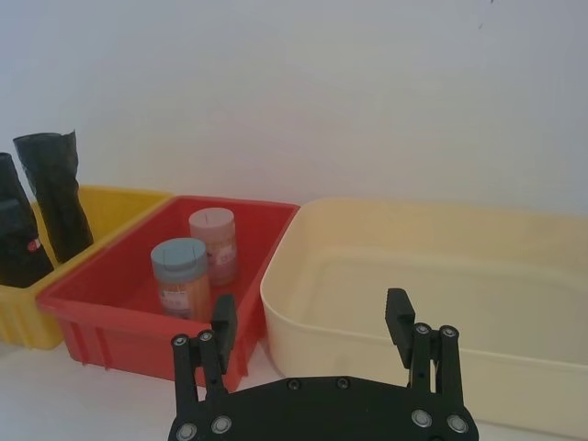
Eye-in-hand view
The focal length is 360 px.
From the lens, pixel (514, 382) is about 24cm away.
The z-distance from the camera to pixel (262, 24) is 44cm.
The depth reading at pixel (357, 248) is 48cm.
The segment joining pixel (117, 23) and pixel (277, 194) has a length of 32cm.
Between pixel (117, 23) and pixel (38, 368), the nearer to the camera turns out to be pixel (38, 368).
